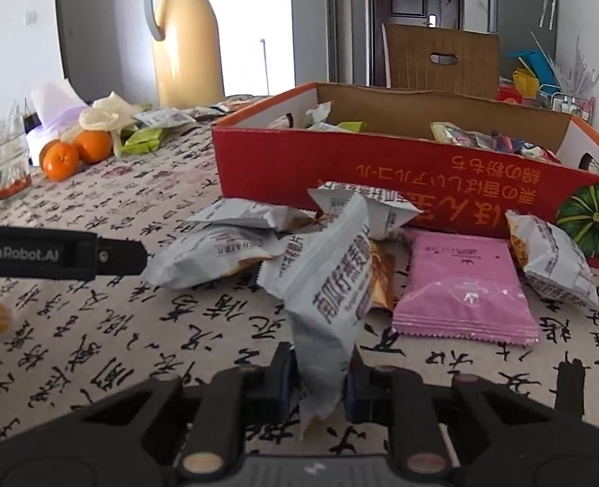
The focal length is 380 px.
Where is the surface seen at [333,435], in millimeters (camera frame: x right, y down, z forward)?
(13, 76, 137)

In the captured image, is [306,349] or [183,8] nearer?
[306,349]

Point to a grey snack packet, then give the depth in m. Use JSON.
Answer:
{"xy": [329, 280], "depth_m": 0.102}

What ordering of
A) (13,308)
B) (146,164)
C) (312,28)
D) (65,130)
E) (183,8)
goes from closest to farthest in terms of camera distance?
(13,308), (146,164), (65,130), (183,8), (312,28)

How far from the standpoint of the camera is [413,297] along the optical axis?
18.2 cm

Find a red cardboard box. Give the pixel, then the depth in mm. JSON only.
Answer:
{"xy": [417, 189], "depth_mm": 242}

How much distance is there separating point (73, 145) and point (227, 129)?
299 mm

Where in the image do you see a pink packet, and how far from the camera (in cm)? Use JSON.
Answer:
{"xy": [463, 292], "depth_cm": 17.7}

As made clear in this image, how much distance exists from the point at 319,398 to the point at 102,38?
417.6 cm

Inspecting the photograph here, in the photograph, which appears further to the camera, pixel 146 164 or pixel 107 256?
pixel 146 164

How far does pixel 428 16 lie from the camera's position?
3847mm

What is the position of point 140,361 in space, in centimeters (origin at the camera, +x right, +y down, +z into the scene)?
(-8.2, 5.9, 17.5)

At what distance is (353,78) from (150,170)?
4.03 metres

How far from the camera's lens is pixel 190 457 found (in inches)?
2.22

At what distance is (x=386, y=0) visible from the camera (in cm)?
393.1

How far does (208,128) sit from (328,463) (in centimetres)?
57.0

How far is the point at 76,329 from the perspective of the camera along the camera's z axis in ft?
0.64

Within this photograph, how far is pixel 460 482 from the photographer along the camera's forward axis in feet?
0.16

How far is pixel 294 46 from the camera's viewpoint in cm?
261.8

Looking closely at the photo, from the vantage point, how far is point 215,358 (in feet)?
0.58
